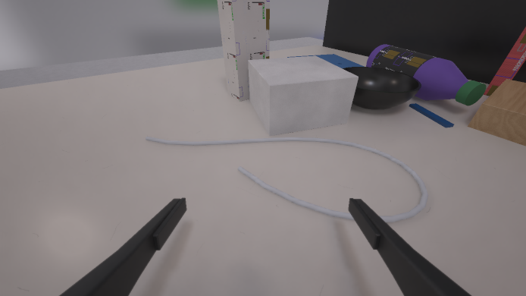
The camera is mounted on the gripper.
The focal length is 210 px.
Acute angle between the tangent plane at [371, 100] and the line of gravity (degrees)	28 degrees
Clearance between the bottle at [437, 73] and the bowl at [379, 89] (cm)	1.2 centimeters
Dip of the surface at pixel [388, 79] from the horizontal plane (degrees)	65 degrees
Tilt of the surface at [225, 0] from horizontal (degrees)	90 degrees
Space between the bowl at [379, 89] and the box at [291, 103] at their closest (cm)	1.3 centimeters
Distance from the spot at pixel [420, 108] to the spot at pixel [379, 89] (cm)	6.7 centimeters
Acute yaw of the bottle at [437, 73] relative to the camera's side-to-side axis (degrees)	75 degrees
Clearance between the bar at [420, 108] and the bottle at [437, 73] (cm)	1.8 centimeters
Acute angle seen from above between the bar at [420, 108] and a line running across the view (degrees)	81 degrees
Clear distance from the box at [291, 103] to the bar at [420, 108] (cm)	11.7 centimeters
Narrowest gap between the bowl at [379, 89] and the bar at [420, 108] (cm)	1.6 centimeters
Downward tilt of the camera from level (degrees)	37 degrees
